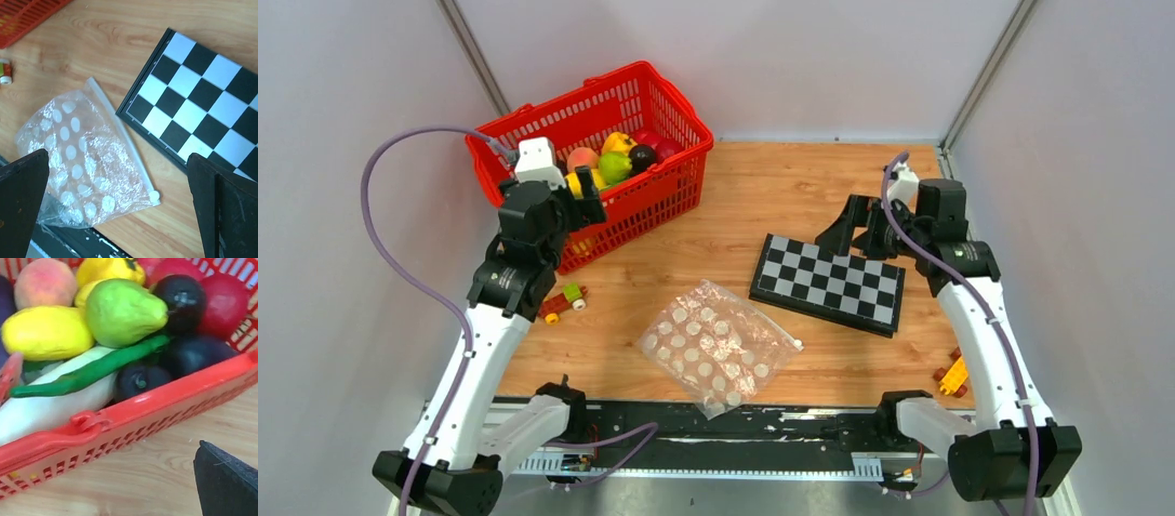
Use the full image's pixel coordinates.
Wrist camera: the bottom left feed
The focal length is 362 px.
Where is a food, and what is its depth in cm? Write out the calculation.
Pixel: (67, 337)
Endpoints: (1, 335), (89, 331)
Span in pixels = sqrt((89 - 1)**2 + (335 - 331)**2) = 88 px
Physical span ~ 9.4 cm
Depth = focal length * physical span / span in pixels = 362 * 9.4 / 88 = 38.7 cm
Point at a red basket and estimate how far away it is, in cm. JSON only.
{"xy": [201, 380], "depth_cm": 25.4}
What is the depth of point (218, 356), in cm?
39.2
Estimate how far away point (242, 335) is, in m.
0.463
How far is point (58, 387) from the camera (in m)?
0.332
